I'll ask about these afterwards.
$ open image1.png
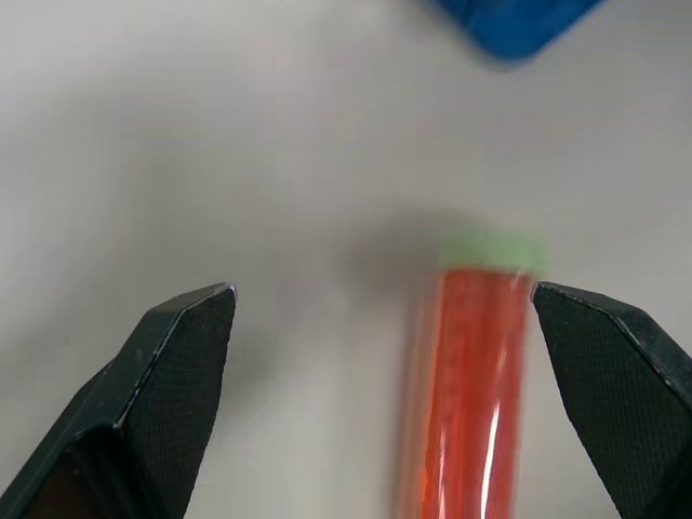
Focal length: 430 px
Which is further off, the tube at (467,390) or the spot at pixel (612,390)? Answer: The tube at (467,390)
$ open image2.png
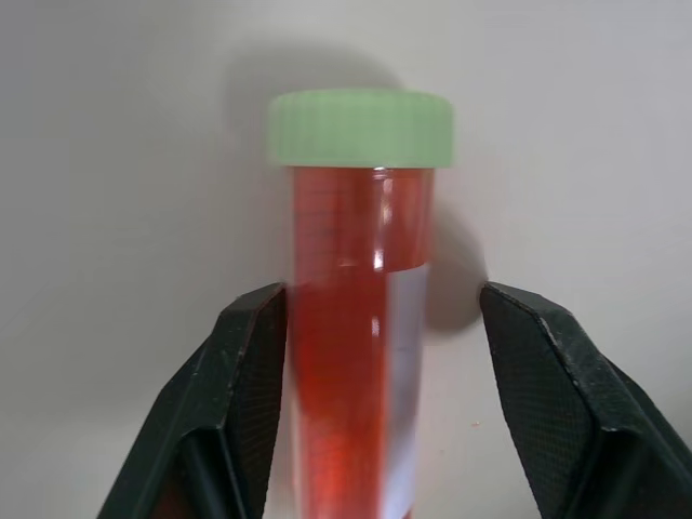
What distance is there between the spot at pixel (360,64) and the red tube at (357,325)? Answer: About 54 millimeters
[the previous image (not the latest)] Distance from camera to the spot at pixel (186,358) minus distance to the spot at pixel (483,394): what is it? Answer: About -56 millimeters
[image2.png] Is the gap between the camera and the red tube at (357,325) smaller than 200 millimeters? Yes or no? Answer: Yes
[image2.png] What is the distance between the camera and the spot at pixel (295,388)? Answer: About 99 millimeters
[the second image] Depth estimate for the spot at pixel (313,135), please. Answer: About 75 millimeters
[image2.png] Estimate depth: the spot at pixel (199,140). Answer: About 93 millimeters
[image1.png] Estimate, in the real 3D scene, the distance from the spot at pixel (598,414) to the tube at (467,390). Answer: About 55 millimeters
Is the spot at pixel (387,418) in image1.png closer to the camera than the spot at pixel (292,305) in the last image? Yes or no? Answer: No
